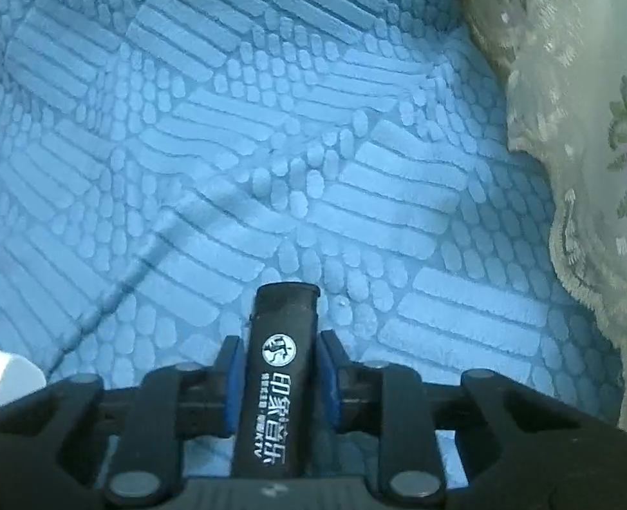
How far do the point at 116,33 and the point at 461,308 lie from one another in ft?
0.814

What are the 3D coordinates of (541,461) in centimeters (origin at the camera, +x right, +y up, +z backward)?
(3.4, -3.0, -6.0)

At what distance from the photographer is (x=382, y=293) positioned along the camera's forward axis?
0.189 meters

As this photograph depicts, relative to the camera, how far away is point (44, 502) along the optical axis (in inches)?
1.87

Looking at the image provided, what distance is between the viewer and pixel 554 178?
0.206 metres

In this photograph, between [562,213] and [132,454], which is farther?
[562,213]

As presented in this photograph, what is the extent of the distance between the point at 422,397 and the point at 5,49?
0.309 meters

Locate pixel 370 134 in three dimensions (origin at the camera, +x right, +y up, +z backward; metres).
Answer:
(0.029, 0.059, -0.229)

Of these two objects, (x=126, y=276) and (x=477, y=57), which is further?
(x=477, y=57)

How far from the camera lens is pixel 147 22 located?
0.813 feet

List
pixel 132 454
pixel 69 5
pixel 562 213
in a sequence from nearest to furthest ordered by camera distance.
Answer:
pixel 132 454 → pixel 562 213 → pixel 69 5

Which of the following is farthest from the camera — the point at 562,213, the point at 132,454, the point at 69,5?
the point at 69,5

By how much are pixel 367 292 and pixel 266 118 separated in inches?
4.49

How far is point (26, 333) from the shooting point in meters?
0.183

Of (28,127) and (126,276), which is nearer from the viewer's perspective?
(126,276)

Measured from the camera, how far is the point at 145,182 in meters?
0.225

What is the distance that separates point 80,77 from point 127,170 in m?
0.091

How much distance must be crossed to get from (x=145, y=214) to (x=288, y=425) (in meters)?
0.135

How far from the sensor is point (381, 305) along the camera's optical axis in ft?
0.612

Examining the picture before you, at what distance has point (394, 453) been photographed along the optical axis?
0.218 ft

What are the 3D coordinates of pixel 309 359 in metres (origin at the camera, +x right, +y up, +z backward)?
(-0.001, -0.030, -0.134)

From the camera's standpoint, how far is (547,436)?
6.6cm

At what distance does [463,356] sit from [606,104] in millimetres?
118
